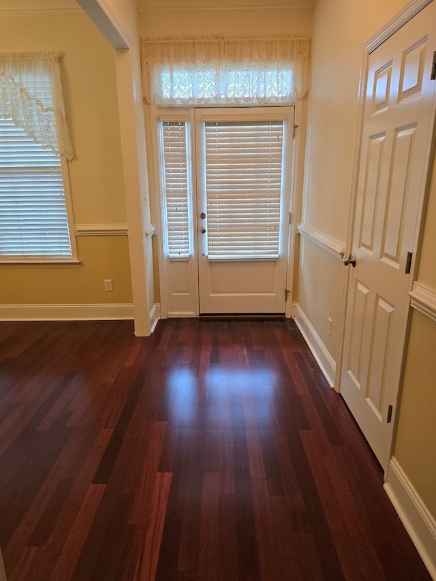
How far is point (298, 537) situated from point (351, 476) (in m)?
0.45

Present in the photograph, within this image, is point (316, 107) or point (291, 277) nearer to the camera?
point (316, 107)

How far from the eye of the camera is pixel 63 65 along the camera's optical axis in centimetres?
313

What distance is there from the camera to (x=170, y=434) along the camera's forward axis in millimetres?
2008

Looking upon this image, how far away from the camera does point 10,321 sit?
12.2ft

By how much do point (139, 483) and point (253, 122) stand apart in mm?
3065

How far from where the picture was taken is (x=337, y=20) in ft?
7.77

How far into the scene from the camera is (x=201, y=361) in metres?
2.86

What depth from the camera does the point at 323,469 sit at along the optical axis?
175 centimetres

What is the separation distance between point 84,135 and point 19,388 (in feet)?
7.54

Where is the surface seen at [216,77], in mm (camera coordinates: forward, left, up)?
(3090, 15, 1882)

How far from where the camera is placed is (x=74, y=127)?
327 centimetres

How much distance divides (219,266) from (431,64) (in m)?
2.58

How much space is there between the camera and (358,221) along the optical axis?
6.64 feet

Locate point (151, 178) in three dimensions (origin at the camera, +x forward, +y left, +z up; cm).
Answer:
(339, 64, 109)

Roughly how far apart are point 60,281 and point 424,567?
356cm

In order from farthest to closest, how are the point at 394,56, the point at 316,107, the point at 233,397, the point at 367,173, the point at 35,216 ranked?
the point at 35,216 → the point at 316,107 → the point at 233,397 → the point at 367,173 → the point at 394,56

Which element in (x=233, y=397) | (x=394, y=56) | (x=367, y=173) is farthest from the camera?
(x=233, y=397)

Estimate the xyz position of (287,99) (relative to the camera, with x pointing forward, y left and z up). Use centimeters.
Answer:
(319, -64, 174)

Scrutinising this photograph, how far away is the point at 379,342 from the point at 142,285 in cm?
214

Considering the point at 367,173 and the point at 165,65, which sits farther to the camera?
the point at 165,65

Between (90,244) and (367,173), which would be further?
(90,244)

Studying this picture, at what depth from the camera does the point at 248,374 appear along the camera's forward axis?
2639mm
